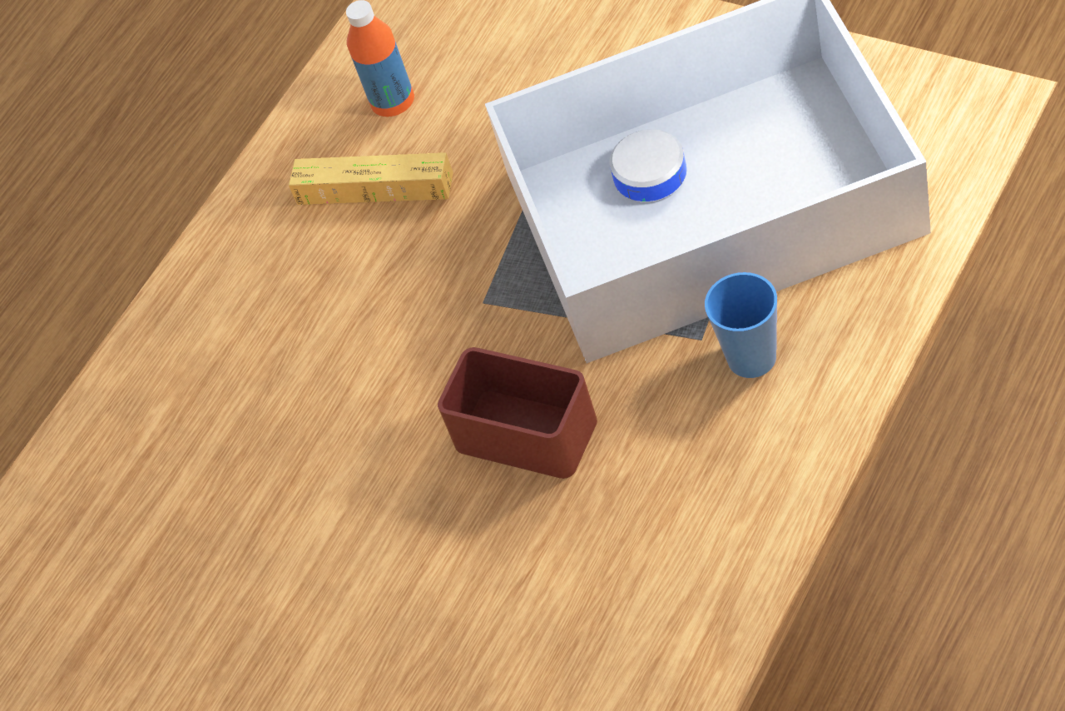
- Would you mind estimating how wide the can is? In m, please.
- approx. 0.08 meters
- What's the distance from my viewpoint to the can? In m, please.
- approx. 2.30 meters
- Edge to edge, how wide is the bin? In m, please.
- approx. 0.11 meters
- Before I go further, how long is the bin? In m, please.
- approx. 0.16 meters
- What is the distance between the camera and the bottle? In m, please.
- approx. 2.40 meters
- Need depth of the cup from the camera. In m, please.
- approx. 2.16 meters
